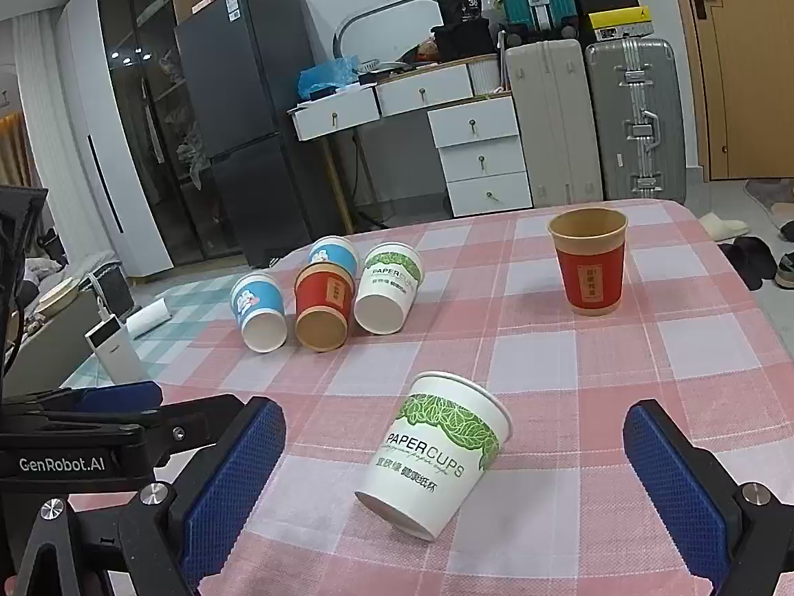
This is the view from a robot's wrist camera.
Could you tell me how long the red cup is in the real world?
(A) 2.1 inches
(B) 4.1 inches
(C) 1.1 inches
(B)

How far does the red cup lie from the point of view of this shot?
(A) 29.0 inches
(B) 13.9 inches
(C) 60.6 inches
(B)

